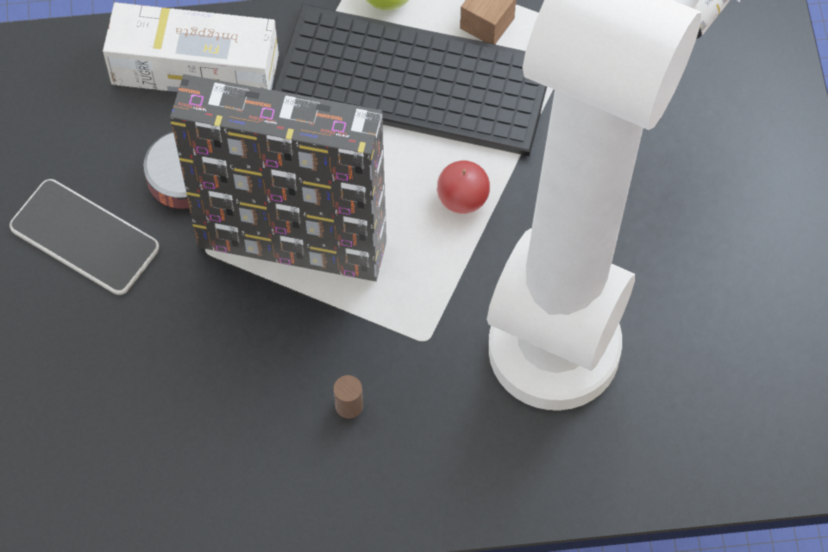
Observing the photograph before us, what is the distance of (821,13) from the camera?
3165mm

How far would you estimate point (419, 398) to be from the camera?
7.153 ft

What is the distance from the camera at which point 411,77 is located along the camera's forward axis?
92.03 inches

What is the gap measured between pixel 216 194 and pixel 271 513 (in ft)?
1.103

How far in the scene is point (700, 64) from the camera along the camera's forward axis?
7.759ft

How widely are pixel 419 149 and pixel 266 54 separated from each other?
0.202 meters

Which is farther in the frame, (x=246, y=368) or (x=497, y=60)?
(x=497, y=60)

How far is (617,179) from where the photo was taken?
1844 mm

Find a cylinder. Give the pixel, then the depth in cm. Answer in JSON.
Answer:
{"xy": [348, 397], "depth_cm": 213.1}

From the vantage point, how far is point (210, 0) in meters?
3.180

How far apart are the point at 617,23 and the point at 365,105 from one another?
2.223 ft

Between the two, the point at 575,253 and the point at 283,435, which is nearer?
the point at 575,253

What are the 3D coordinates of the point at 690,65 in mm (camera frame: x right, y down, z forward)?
(318, -242, 2364)

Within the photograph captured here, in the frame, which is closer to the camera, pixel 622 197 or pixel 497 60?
pixel 622 197

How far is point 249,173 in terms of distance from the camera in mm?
2079

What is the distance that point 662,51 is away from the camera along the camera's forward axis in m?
1.672

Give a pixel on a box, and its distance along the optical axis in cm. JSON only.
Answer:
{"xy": [283, 176], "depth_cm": 206.9}

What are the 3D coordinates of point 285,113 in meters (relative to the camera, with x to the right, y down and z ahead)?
(-0.125, -0.159, 2.010)

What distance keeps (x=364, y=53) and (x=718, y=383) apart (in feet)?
1.824
